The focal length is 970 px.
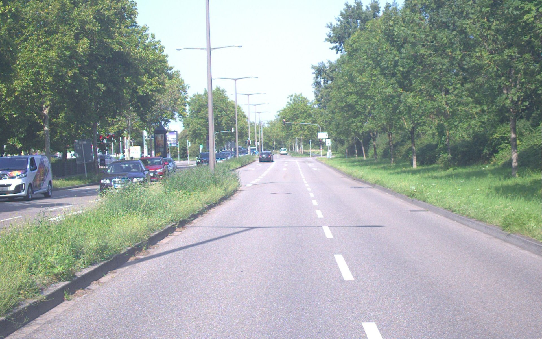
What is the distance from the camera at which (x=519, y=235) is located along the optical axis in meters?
16.6

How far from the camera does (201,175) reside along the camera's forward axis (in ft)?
100

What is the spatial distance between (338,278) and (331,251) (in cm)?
313

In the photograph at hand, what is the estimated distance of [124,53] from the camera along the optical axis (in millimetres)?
61237

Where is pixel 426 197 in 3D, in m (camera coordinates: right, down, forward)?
(4.84, 0.95, 29.70)

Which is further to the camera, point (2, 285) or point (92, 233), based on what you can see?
point (92, 233)

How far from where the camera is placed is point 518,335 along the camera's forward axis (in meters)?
8.25

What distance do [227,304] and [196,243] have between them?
22.3 ft

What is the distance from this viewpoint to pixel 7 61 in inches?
1539

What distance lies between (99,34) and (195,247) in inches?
1764

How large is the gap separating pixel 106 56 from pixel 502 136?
80.7ft

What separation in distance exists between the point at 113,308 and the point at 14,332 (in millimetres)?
1597

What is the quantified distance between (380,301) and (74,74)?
4842cm

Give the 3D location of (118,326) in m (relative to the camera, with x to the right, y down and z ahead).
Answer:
(-1.32, 1.40, 8.50)

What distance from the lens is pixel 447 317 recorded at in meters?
9.05

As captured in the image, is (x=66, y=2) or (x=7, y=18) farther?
(x=66, y=2)

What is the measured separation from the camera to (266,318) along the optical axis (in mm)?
9067

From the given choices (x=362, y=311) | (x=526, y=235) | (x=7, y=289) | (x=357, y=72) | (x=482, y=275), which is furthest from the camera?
(x=357, y=72)

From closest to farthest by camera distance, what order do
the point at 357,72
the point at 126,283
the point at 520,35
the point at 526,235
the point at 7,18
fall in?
the point at 126,283 < the point at 526,235 < the point at 520,35 < the point at 7,18 < the point at 357,72

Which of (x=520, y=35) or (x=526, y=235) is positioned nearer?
(x=526, y=235)

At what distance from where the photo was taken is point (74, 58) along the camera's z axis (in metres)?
55.8

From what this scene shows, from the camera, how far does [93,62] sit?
191 feet

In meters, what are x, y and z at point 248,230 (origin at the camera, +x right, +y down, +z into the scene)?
(-0.42, 1.31, 19.74)
